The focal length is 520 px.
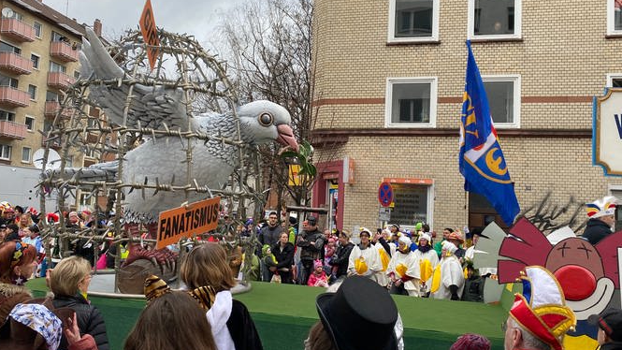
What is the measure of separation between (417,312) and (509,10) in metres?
11.3

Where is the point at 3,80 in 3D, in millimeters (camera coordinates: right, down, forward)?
(-19494, -5954, 32305)

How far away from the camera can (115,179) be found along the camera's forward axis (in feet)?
15.8

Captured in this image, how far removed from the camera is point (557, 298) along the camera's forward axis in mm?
2284

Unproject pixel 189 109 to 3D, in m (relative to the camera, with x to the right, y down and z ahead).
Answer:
(-1.03, -0.56, 4.33)

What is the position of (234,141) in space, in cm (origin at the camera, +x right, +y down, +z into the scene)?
(-66, -29, 445)

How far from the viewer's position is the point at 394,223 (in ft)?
43.7

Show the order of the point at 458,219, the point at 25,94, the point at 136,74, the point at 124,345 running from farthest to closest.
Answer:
the point at 25,94
the point at 458,219
the point at 136,74
the point at 124,345

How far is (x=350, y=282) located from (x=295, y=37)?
17070 millimetres

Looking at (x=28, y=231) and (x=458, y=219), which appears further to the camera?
(x=458, y=219)

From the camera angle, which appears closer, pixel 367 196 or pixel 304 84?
pixel 367 196

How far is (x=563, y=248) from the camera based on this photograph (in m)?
3.76

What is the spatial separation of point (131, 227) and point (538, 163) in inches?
417

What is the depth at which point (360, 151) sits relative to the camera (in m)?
13.6

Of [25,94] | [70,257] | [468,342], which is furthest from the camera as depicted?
[25,94]

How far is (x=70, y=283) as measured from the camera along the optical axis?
8.82ft

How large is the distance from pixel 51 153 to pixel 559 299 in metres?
4.90

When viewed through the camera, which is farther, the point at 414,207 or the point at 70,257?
the point at 414,207

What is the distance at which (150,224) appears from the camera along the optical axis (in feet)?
16.1

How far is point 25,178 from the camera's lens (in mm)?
20761

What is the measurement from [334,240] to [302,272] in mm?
1299

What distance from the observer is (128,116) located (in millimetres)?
4591

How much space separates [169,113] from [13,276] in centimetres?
190
